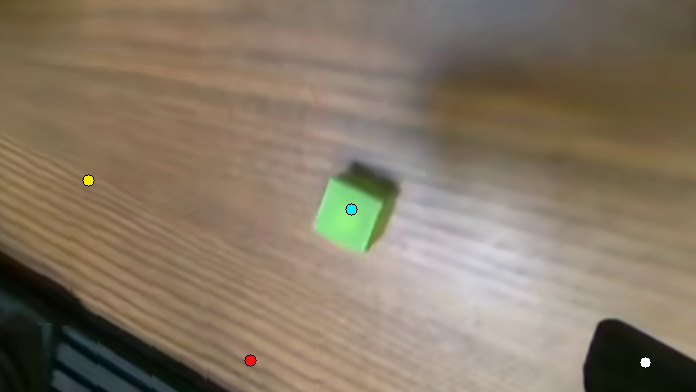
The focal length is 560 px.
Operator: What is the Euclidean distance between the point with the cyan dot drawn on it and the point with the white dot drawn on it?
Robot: 16.5 cm
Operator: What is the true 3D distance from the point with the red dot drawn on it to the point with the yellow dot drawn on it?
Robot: 14.1 cm
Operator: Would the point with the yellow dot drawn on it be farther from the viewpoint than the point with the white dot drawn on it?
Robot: yes
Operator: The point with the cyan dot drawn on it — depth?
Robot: 24.4 cm
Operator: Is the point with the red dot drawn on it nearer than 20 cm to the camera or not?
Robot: no
